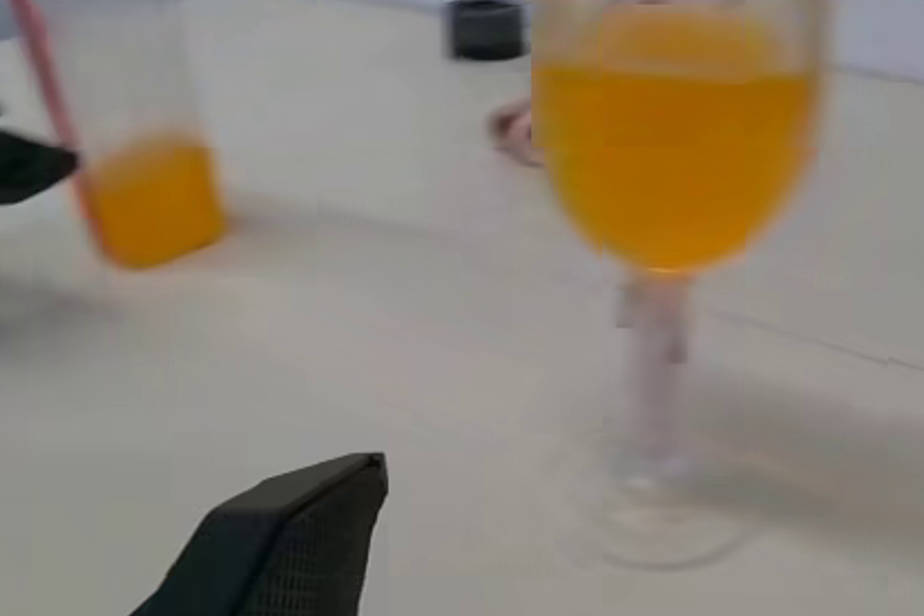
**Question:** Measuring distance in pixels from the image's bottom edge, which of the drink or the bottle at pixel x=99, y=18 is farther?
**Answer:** The bottle

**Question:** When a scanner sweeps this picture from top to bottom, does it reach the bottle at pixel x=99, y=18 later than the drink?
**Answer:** No

